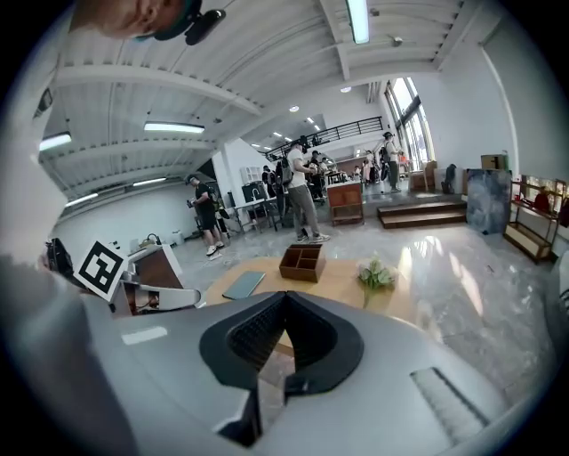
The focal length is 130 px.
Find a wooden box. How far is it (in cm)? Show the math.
Location: (303, 262)
Opposite edges: (300, 280), (304, 245)
Size in pixels = √((304 − 300)² + (280 − 245)²) = 35 px
Physical size ≈ 16.5 cm
Distance = focal length × physical size ÷ size in pixels = 130 × 16.5 ÷ 35 = 61.3 cm
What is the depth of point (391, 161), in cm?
270.5
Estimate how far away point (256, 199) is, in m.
3.442
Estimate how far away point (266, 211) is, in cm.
348.9
